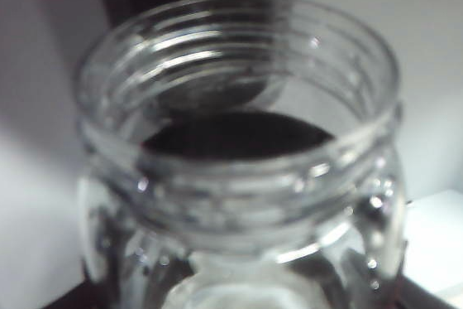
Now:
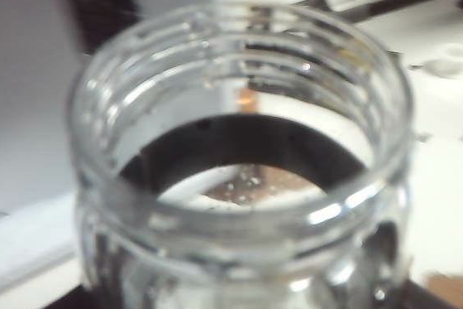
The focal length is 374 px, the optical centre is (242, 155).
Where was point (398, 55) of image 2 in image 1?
out of view
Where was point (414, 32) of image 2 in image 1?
out of view
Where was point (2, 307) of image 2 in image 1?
out of view
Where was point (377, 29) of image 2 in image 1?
out of view
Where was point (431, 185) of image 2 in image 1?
out of view
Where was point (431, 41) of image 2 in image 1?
out of view
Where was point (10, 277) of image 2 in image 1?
out of view
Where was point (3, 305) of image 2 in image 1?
out of view
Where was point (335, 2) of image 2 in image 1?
out of view
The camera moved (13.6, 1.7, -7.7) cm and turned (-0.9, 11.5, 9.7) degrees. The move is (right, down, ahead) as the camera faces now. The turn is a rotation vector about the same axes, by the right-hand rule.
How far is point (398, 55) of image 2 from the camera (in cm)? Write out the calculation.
Match in image 1: out of view, so can't triangulate
Depth by eye ≈ 45.7 cm
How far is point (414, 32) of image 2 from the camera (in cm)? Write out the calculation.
Match in image 1: out of view, so can't triangulate
Depth by eye ≈ 49.3 cm
